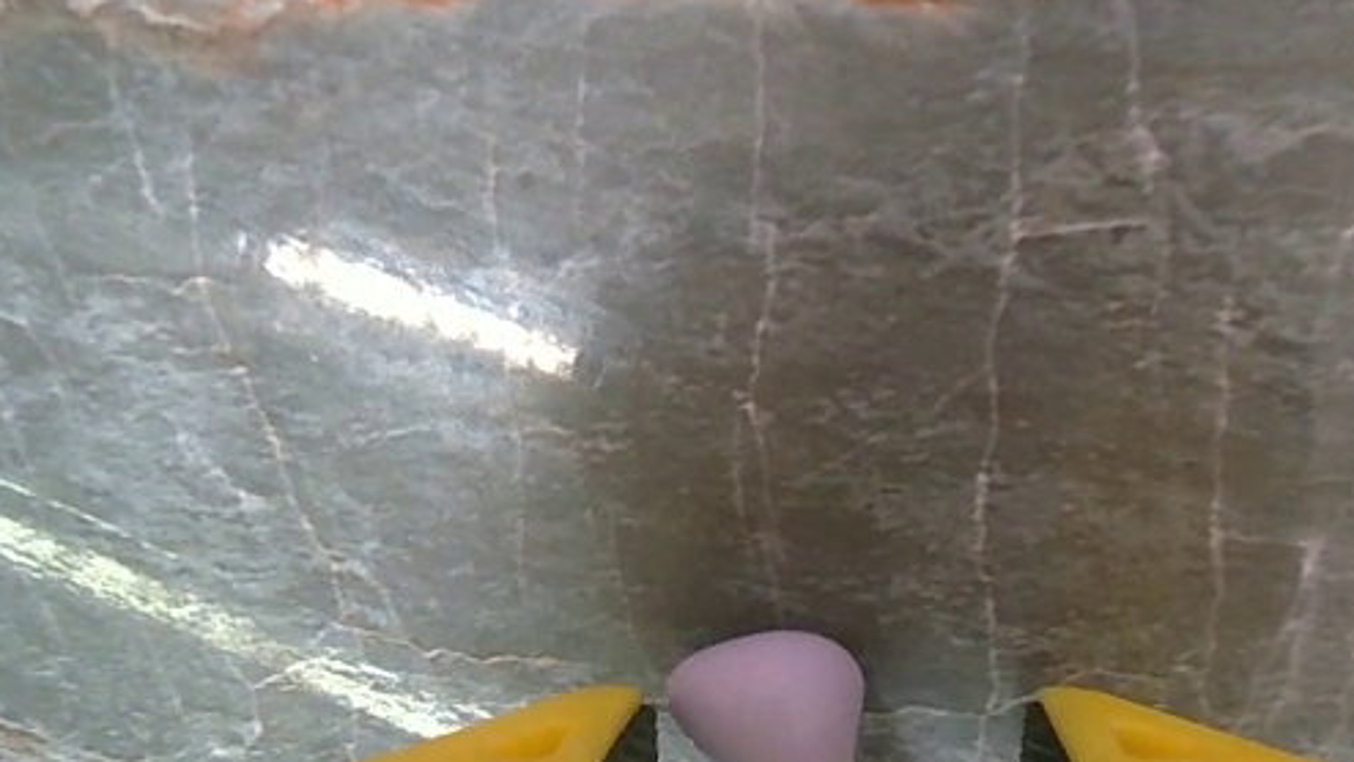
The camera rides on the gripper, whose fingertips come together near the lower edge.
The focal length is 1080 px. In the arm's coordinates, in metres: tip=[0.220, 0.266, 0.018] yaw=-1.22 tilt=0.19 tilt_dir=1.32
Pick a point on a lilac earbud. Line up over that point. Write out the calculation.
Lilac earbud: pixel (766, 700)
Spot straight below the gripper: (840, 736)
Offset right in the picture: about -0.005 m
Offset up in the picture: about 0.007 m
Picture right, in the arm's axes = (cos(yaw), sin(yaw)) = (cos(-1.22), sin(-1.22)) = (0.344, -0.939)
Picture up, in the arm's axes = (-sin(yaw), cos(yaw)) = (0.939, 0.344)
Move = offset right * picture right + offset up * picture up = -0.005 * (0.344, -0.939) + 0.007 * (0.939, 0.344) = (0.005, 0.007) m
Target = tip + move = (0.220, 0.266) + (0.005, 0.007) = (0.225, 0.273) m
Length of the move = sqrt(0.005^2 + 0.007^2) = 0.009 m
Already lined up (within 0.02 m)? 0.009 < 0.02, so yes
